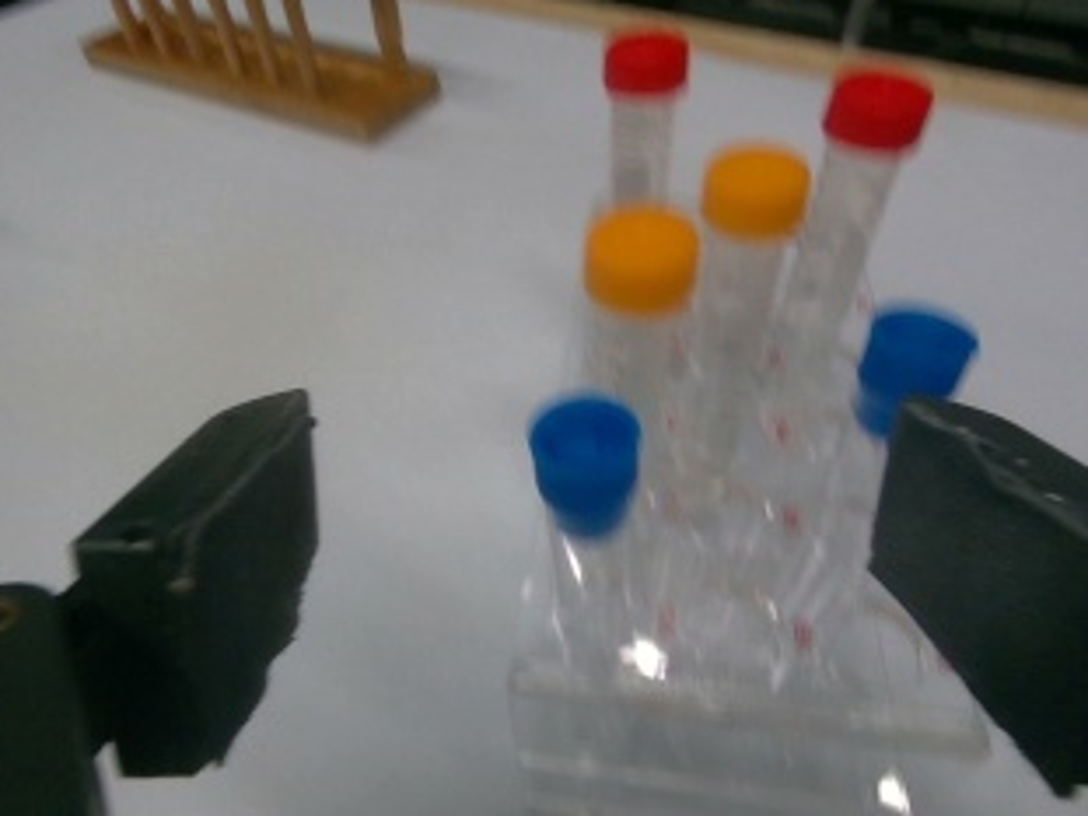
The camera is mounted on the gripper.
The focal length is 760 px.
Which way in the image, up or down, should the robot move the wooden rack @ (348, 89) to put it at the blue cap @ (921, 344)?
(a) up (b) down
b
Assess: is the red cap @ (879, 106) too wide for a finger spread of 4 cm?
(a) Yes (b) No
b
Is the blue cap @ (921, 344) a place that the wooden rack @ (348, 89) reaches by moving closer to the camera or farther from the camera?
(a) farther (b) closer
b
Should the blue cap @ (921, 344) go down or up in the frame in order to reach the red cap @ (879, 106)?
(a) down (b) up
b
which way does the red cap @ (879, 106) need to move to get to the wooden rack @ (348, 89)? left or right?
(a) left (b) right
a
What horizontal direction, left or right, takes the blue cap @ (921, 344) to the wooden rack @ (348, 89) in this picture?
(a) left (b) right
a
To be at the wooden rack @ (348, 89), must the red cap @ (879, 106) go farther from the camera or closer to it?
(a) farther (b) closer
a
